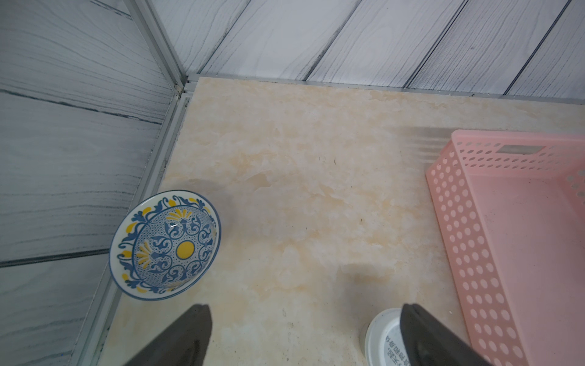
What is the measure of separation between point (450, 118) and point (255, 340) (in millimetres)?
500

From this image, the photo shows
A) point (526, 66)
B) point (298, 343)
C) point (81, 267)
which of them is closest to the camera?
point (298, 343)

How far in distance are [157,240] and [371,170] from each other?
335 millimetres

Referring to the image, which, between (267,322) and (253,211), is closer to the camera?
(267,322)

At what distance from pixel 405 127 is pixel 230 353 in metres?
0.439

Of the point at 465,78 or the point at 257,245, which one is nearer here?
the point at 257,245

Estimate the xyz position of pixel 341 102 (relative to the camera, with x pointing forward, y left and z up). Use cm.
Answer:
(41.9, -8.7, 17.2)

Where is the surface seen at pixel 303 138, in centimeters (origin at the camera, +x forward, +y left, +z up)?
(37.3, -0.9, 9.0)

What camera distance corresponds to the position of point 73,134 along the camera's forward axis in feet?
0.907

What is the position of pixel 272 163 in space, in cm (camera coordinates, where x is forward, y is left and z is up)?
(34.8, 4.4, 4.5)

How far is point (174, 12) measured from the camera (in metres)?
0.359

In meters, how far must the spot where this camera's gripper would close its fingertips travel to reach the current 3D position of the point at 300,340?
0.189

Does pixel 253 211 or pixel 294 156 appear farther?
pixel 294 156

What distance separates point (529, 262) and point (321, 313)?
1.016ft

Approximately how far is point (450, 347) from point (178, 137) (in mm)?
418

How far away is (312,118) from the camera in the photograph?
39.7 cm

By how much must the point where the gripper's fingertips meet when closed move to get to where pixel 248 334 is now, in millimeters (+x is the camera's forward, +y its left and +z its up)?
(149, 60, -108)

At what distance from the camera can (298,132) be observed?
37.9 centimetres

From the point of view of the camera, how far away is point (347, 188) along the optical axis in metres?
0.335

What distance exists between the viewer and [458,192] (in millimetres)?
275

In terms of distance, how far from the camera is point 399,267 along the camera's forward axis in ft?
0.939

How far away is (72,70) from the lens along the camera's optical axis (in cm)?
27.7

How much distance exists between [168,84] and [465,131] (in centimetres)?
54.2

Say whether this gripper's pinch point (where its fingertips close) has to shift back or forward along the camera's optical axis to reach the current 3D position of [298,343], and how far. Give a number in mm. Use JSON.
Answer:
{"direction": "forward", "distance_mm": 149}

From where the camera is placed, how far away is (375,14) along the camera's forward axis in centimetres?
35.8

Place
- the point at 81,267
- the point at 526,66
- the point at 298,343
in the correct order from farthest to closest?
the point at 526,66
the point at 81,267
the point at 298,343

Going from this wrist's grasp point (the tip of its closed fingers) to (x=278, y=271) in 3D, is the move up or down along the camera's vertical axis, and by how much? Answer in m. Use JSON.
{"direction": "down", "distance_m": 0.050}
